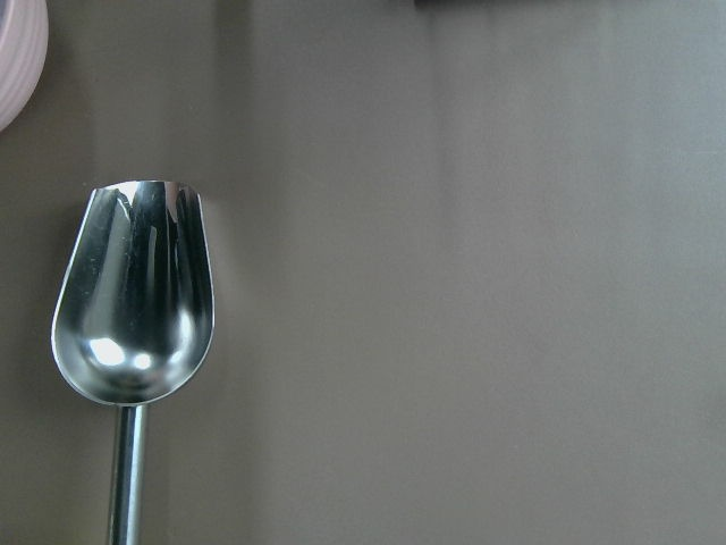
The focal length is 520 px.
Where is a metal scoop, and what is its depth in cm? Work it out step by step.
Position in the image: (134, 311)
Opposite edges: (53, 338), (189, 376)
Span in pixels = √((189 - 53)² + (376 - 338)²) = 141 px
Physical span ≈ 8.6 cm
Depth = focal length × physical span / span in pixels = 520 × 8.6 / 141 = 31.7 cm
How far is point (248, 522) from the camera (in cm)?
36.5
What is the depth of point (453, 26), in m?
0.379
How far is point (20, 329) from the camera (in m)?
0.358
